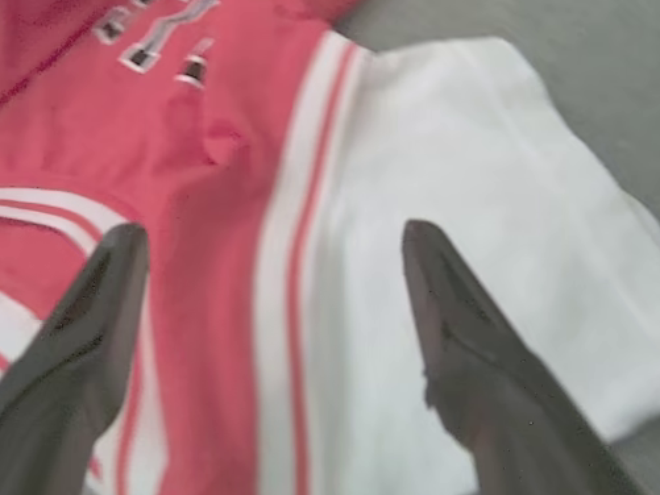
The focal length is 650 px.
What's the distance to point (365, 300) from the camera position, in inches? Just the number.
7.2
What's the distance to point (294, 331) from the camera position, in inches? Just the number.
7.1
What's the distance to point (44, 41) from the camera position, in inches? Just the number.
10.1
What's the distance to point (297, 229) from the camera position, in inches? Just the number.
7.5
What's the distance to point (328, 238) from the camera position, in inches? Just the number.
7.6
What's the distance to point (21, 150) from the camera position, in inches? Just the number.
9.1
